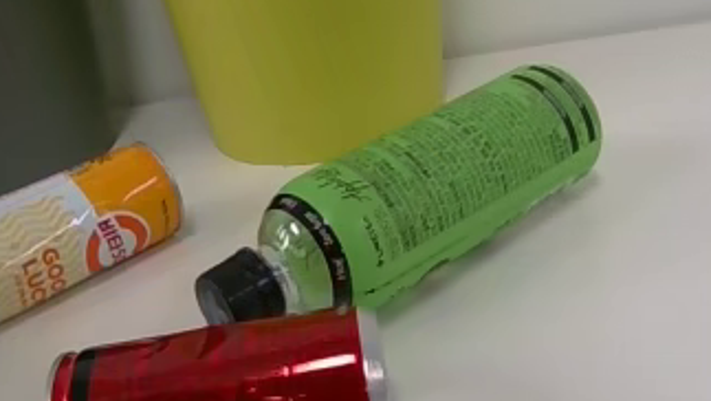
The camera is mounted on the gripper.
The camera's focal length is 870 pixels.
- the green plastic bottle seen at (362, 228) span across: 2.2 inches.
